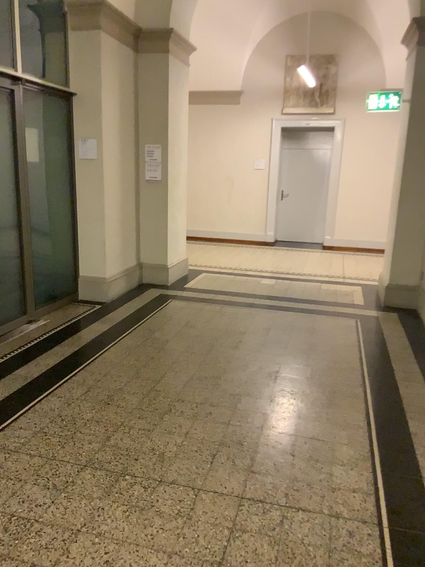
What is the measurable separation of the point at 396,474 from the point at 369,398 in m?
0.79

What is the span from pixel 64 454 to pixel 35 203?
9.00 ft

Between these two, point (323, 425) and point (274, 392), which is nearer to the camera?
point (323, 425)

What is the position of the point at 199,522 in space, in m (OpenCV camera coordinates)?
(-0.05, 1.05, 2.01)

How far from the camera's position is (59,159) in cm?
482

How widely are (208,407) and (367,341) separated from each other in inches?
73.8

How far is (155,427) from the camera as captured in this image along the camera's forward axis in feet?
8.95

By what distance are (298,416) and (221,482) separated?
32.1 inches

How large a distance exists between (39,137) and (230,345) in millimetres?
2639

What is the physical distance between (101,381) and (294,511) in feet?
5.54

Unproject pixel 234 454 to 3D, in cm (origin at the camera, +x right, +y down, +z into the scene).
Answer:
(12, 94, 250)

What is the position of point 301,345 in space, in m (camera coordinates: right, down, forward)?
(0.77, 0.59, 4.06)

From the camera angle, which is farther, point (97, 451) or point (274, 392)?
point (274, 392)

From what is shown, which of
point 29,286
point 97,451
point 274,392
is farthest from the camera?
point 29,286

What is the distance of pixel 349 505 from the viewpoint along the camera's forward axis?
7.02 feet

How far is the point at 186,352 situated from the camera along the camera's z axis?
3.85 meters

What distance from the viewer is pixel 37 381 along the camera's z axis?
10.7 ft

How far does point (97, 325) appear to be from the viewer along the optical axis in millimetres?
4383

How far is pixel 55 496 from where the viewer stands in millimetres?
2131

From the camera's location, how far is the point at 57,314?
4656 millimetres

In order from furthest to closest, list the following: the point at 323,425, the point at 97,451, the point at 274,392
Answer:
the point at 274,392 → the point at 323,425 → the point at 97,451

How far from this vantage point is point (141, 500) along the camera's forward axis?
6.98ft
